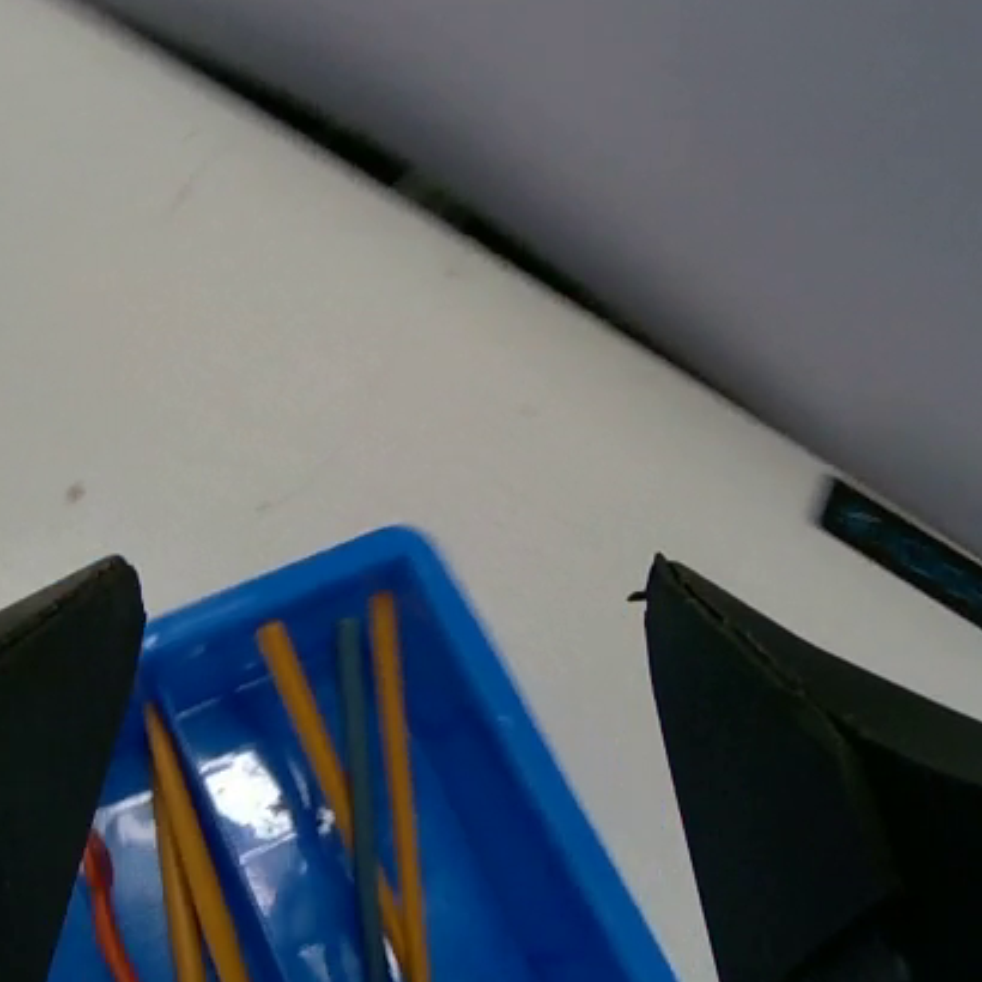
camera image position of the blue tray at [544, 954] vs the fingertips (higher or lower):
Lower
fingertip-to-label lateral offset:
0.213 m right
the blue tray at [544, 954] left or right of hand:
Right
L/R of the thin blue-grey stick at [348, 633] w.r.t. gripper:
Left
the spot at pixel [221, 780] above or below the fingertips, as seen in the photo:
Below
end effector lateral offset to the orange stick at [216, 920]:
0.060 m left
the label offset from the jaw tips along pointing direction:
0.195 m
